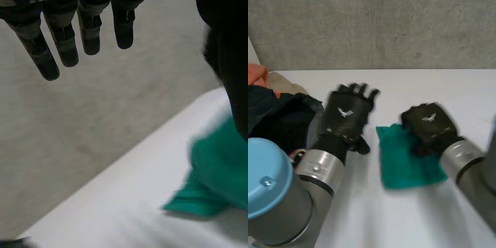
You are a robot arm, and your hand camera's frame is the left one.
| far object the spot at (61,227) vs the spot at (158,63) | The spot at (158,63). |
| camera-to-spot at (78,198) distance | 24.7 inches. |
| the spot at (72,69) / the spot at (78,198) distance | 17.0 inches. |
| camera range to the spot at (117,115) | 30.3 inches. |
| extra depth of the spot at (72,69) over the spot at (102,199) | 7.8 inches. |
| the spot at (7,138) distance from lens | 24.6 inches. |
